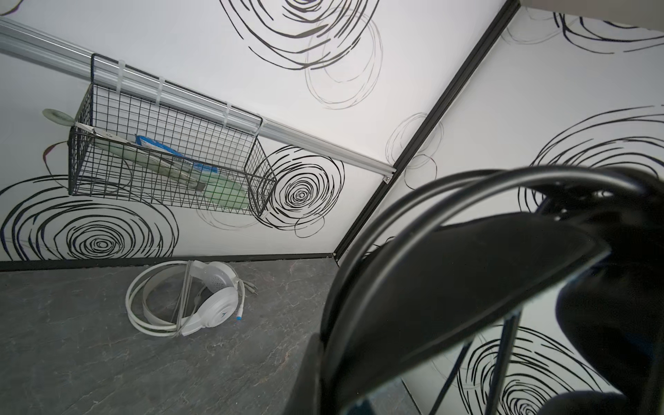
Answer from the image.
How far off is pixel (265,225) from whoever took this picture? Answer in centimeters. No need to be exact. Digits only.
76

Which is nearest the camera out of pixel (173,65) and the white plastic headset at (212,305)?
pixel (173,65)

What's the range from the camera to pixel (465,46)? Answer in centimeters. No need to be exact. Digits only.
66

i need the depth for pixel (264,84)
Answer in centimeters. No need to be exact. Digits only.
49

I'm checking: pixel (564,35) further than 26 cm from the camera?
yes

